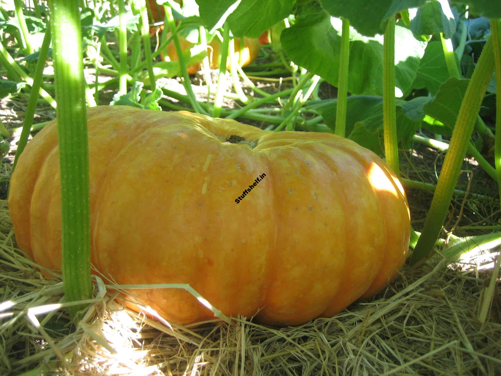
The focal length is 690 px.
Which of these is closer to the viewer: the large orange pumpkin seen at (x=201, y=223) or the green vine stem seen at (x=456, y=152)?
The large orange pumpkin.
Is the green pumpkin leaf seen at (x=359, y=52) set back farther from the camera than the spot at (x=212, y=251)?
Yes.
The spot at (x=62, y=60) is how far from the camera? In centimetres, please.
63.4 cm.
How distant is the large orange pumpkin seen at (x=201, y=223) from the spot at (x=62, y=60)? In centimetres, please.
21.8 cm.
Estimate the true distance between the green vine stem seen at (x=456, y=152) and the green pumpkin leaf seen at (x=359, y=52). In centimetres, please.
26.7 cm.
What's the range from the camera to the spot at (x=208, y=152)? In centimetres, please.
76.9 cm.
